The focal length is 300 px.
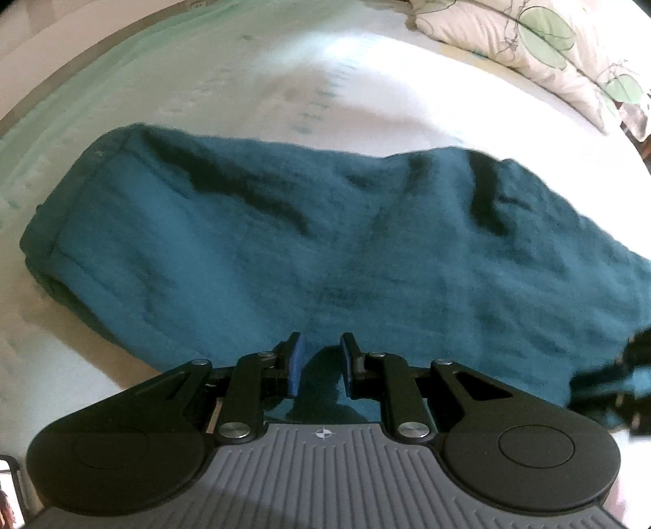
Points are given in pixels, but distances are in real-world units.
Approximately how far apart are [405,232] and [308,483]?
169 mm

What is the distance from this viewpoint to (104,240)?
135mm

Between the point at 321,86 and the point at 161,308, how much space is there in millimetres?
286

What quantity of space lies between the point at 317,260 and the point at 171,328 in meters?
0.090

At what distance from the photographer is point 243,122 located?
0.246m

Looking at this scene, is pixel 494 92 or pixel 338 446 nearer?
pixel 338 446

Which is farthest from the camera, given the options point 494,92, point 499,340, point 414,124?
point 494,92

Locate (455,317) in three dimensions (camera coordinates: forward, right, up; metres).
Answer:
(0.171, 0.079, -0.024)

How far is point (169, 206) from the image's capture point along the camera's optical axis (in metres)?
0.161

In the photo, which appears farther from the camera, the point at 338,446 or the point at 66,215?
the point at 66,215

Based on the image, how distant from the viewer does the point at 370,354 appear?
10.7cm

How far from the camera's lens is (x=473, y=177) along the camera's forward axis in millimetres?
219

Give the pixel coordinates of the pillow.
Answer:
(529,44)

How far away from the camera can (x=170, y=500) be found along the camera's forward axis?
0.038m

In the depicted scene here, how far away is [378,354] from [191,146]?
0.166 metres

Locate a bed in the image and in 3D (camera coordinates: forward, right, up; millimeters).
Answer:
(252, 77), at (288, -82, 231)

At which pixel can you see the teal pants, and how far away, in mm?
(325, 227), 187 mm

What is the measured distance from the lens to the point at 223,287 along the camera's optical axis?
0.158m

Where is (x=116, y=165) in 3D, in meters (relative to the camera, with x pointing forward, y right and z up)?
(0.148, -0.129, 0.071)

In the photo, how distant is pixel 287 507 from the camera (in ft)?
0.135
